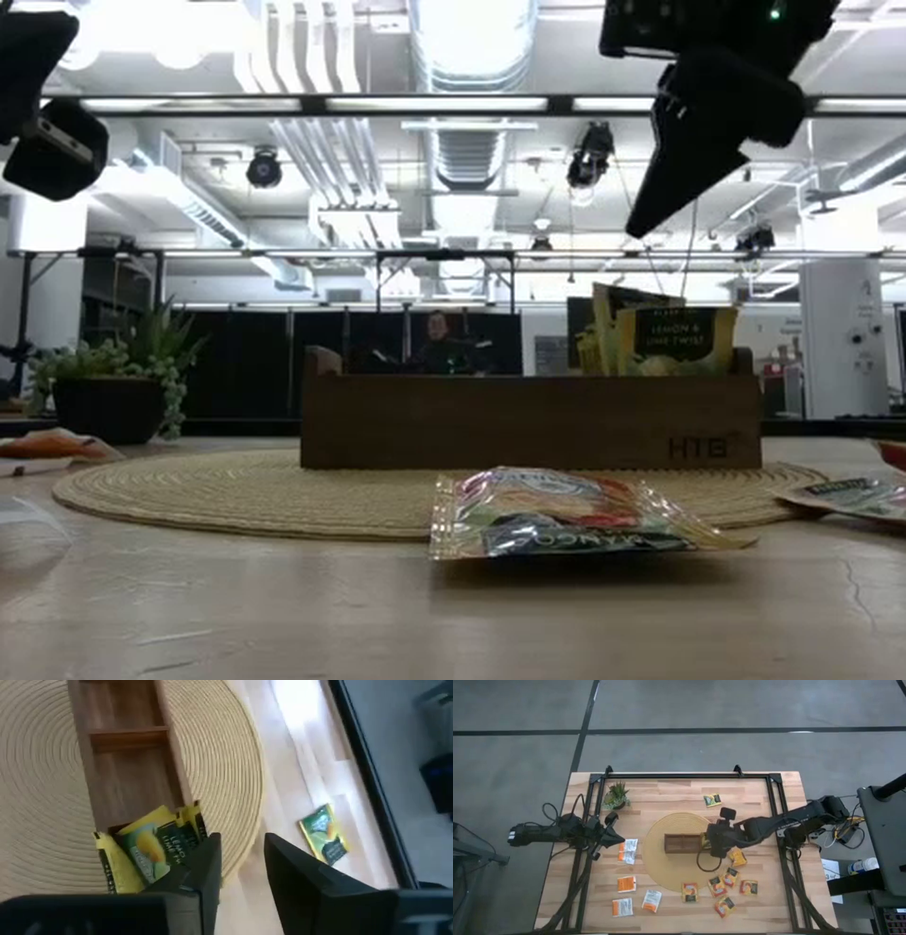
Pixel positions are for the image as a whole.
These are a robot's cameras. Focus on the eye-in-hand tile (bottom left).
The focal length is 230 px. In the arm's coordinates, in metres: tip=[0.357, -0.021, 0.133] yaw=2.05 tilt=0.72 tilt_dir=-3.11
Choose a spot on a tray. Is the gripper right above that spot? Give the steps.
Tray: pixel (134, 751)
Where the gripper would land: (186, 860)
Gap right in the picture ≈ -0.061 m
Gap up in the picture ≈ 0.105 m
Picture right, in the arm's axes = (cos(yaw), sin(yaw)) = (cos(2.05), sin(2.05)) = (-0.461, 0.887)
Picture up, in the arm's axes = (-sin(yaw), cos(yaw)) = (-0.887, -0.461)
Move = gap right * picture right + gap up * picture up = -0.061 * (-0.461, 0.887) + 0.105 * (-0.887, -0.461) = (-0.065, -0.103) m
Goal = tip + move = (0.357, -0.021) + (-0.065, -0.103) = (0.292, -0.124) m
Distance to move = sqrt((-0.065)^2 + (-0.103)^2) = 0.122 m
Lined up (within 0.02 m)? 0.122 >= 0.02, so no
